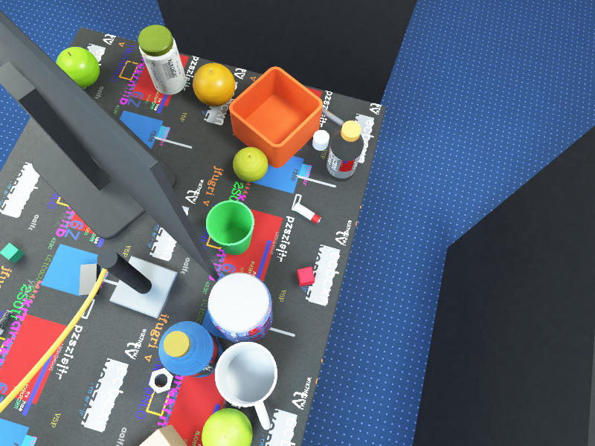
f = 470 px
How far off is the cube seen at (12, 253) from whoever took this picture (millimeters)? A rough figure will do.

approx. 758 mm

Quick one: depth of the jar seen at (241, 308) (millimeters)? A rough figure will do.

approx. 613 mm

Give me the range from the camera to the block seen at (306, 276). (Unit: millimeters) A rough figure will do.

approx. 761 mm

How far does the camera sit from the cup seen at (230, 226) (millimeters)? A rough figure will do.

approx. 798 mm

